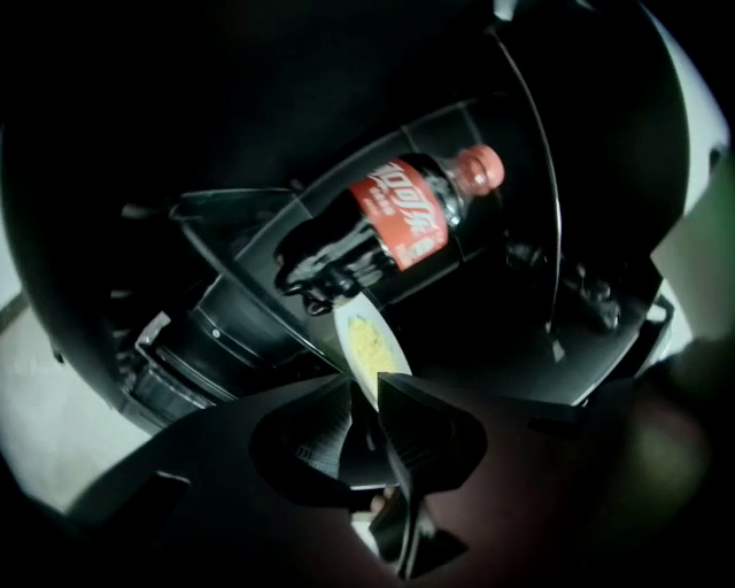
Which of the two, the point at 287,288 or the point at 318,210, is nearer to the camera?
the point at 287,288

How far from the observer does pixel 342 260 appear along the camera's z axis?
10.1cm

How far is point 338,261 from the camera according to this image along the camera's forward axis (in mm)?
104

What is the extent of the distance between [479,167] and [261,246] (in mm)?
330

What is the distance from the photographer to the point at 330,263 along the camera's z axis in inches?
4.21

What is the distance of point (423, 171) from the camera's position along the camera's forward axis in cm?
7.6

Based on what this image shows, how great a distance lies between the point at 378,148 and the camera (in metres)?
0.22

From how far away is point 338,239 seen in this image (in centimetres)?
9.8

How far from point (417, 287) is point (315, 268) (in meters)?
0.29

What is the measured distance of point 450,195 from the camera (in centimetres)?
8.1

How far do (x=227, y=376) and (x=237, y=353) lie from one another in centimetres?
6.8

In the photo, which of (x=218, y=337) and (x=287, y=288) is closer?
(x=287, y=288)

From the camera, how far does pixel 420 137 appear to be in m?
0.21

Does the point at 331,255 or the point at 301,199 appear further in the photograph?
the point at 301,199

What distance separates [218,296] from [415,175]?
474 mm

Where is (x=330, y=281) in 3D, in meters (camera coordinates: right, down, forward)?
(-0.022, -0.005, 0.108)

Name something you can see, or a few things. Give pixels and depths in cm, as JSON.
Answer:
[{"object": "cola bottle", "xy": [402, 218], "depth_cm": 7.8}]

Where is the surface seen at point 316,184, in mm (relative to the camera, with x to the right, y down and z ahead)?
(-76, -169, 245)
